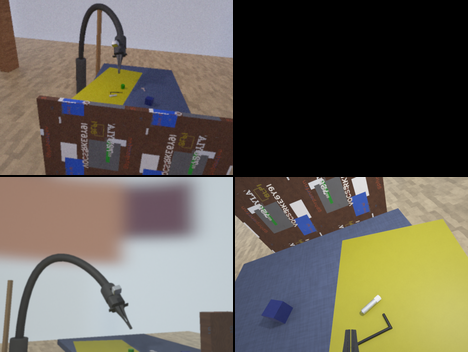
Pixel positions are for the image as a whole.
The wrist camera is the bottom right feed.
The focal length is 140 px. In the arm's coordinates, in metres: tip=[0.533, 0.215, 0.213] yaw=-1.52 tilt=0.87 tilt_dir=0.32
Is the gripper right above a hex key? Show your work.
Hex key: at (378, 333)
Going straight down, the gripper lands at: (372, 350)
Error right in the picture: about 0.013 m
Error up in the picture: about 0.024 m
Picture right, in the arm's axes = (cos(yaw), sin(yaw)) = (cos(-1.52), sin(-1.52)) = (0.051, -0.999)
Picture up, in the arm's axes = (-sin(yaw), cos(yaw)) = (0.999, 0.051)
Move = error right * picture right + error up * picture up = 0.013 * (0.051, -0.999) + 0.024 * (0.999, 0.051) = (0.025, -0.012) m
Goal = tip + move = (0.533, 0.215) + (0.025, -0.012) = (0.558, 0.203) m
Distance to move = sqrt(0.025^2 + (-0.012)^2) = 0.028 m
Lined up (within 0.02 m)? 0.028 >= 0.02, so no
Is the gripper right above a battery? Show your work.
Battery: at (370, 304)
Going straight down, the gripper lands at: (372, 350)
Error right in the picture: about 0.007 m
Error up in the picture: about 0.073 m
Picture right, in the arm's axes = (cos(yaw), sin(yaw)) = (cos(-1.52), sin(-1.52)) = (0.051, -0.999)
Picture up, in the arm's axes = (-sin(yaw), cos(yaw)) = (0.999, 0.051)
Move = error right * picture right + error up * picture up = 0.007 * (0.051, -0.999) + 0.073 * (0.999, 0.051) = (0.073, -0.003) m
Goal = tip + move = (0.533, 0.215) + (0.073, -0.003) = (0.606, 0.212) m
Distance to move = sqrt(0.073^2 + (-0.003)^2) = 0.073 m
Lined up (within 0.02 m)? 0.073 >= 0.02, so no
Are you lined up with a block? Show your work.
Block: at (277, 311)
Going straight down, the gripper lands at: (372, 350)
Error right in the picture: about -0.181 m
Error up in the picture: about 0.073 m
Picture right, in the arm's axes = (cos(yaw), sin(yaw)) = (cos(-1.52), sin(-1.52)) = (0.051, -0.999)
Picture up, in the arm's axes = (-sin(yaw), cos(yaw)) = (0.999, 0.051)
Move = error right * picture right + error up * picture up = -0.181 * (0.051, -0.999) + 0.073 * (0.999, 0.051) = (0.064, 0.185) m
Goal = tip + move = (0.533, 0.215) + (0.064, 0.185) = (0.597, 0.400) m
Distance to move = sqrt(0.064^2 + 0.185^2) = 0.196 m
Lined up (within 0.02 m)? 0.196 >= 0.02, so no
